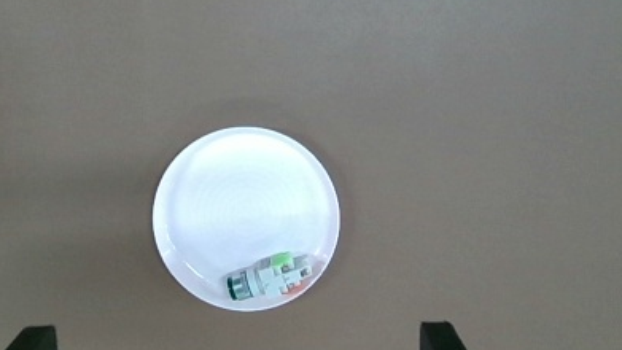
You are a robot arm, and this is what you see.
* **the white plate near (247,196) breadth:** 0.185 m
